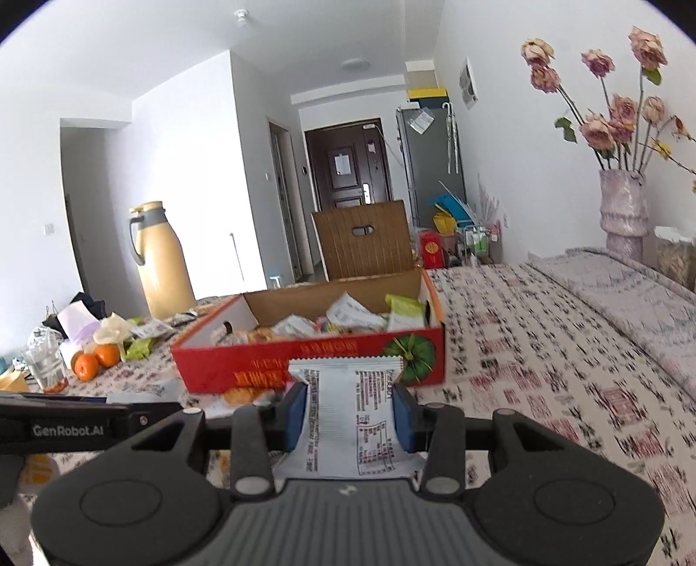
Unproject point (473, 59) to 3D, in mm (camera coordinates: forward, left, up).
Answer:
(1543, -831, 1703)

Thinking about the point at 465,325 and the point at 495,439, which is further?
the point at 465,325

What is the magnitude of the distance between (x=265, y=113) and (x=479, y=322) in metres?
3.725

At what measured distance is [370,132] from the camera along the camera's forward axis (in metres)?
4.317

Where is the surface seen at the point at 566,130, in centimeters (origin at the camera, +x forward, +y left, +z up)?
(51.2, -48.5, 41.1)

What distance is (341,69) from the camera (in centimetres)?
324.5

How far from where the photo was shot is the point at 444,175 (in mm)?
2860

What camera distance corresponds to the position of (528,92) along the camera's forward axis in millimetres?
1018

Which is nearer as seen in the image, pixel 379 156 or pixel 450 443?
pixel 450 443

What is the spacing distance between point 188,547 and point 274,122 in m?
4.193

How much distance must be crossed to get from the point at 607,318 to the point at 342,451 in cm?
47.6

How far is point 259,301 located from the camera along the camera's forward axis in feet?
1.879

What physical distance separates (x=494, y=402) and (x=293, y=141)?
4598 millimetres

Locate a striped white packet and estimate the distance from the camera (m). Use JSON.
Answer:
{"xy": [348, 418], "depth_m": 0.125}

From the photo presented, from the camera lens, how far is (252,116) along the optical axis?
281.6cm

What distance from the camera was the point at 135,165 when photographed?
2.716 m

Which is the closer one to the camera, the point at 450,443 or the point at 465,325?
the point at 450,443

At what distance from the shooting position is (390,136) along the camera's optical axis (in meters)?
4.285
